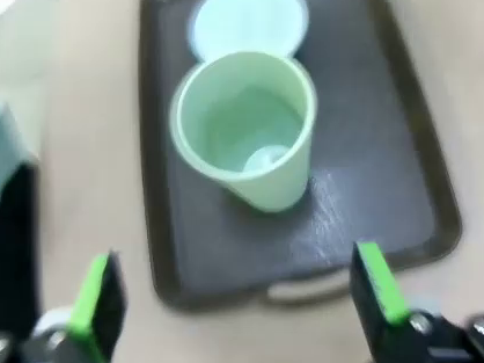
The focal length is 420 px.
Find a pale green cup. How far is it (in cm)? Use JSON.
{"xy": [242, 115], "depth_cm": 34.8}
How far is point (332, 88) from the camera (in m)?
0.43
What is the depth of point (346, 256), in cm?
37.0
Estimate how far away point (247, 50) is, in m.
0.27
